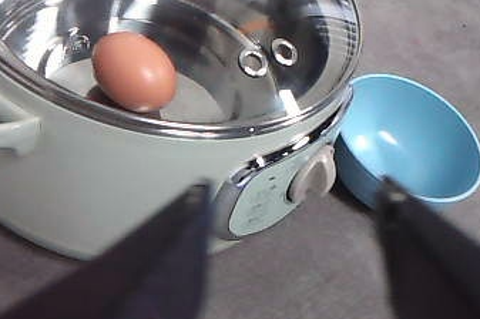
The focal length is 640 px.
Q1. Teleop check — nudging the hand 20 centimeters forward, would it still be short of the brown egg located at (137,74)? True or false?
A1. true

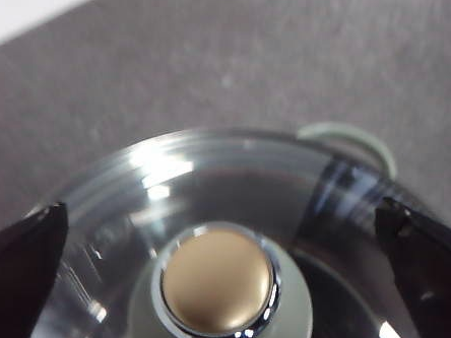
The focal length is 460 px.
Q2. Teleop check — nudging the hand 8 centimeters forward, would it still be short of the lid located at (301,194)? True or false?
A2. true

